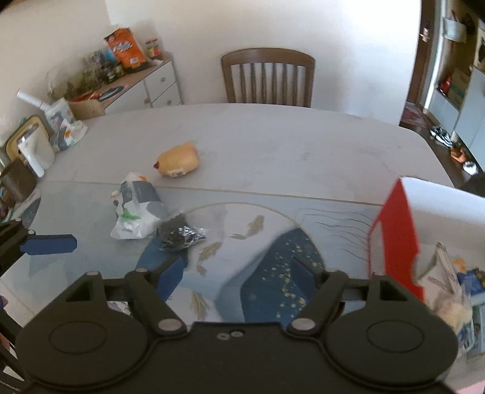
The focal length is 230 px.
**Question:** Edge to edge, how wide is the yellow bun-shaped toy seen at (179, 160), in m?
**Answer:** 0.051 meters.

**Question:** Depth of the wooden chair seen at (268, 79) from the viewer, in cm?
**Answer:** 102.2 centimeters.

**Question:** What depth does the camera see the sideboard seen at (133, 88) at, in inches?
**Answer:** 30.3 inches.

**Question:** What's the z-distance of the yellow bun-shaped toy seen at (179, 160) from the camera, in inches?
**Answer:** 13.8 inches.

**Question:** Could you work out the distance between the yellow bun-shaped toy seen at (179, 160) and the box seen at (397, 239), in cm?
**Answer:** 32.3 centimeters.

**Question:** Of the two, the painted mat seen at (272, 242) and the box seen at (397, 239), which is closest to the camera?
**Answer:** The box.

